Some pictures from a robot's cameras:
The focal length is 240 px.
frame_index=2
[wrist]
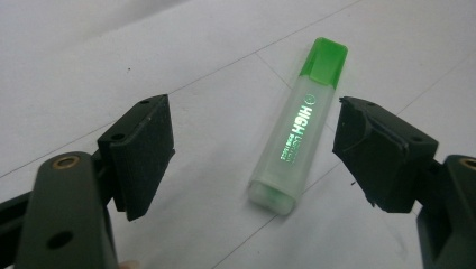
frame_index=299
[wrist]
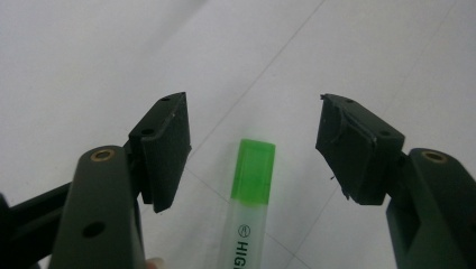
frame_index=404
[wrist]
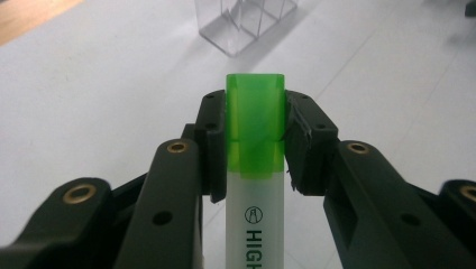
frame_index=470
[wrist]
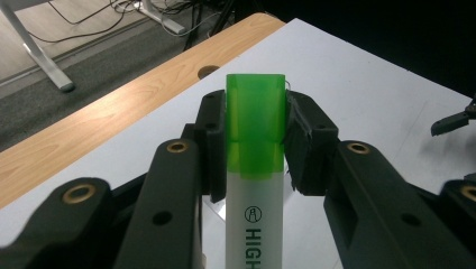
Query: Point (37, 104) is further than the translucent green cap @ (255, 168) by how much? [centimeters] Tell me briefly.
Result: Just about 109.8 cm.
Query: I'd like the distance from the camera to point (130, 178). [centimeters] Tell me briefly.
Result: Around 29.3 cm.
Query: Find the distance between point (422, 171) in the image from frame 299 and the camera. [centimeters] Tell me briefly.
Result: Close to 6.7 cm.
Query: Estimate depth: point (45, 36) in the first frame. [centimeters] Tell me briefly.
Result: Estimated at 16.2 cm.
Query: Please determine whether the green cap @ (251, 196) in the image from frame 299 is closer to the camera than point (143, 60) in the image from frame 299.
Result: Yep
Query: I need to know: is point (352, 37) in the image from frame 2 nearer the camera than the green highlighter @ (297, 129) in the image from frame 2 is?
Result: Nope
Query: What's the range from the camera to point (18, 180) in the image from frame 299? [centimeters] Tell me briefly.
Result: 15.4 cm from the camera.
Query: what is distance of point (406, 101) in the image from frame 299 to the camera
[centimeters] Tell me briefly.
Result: Depth: 18.5 cm.
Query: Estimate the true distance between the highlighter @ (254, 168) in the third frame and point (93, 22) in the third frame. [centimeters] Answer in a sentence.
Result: It's about 30.1 cm.
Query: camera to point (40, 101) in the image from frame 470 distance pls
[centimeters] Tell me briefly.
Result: About 121.6 cm.
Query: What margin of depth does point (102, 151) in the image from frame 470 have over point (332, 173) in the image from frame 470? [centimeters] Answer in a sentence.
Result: Point (102, 151) in the image from frame 470 sits 23.2 cm further back.
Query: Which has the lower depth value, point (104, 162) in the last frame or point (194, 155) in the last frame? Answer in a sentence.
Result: It looks like point (194, 155) in the last frame is nearer.
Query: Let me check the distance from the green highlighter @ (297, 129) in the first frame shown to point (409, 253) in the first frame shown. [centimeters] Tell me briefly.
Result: Close to 8.1 cm.
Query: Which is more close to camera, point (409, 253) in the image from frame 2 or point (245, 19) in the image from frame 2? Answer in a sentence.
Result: Point (409, 253) in the image from frame 2 is in front.
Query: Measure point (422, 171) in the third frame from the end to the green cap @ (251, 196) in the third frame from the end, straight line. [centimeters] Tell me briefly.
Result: 9.7 cm
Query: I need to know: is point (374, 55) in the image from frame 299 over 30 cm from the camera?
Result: Nope
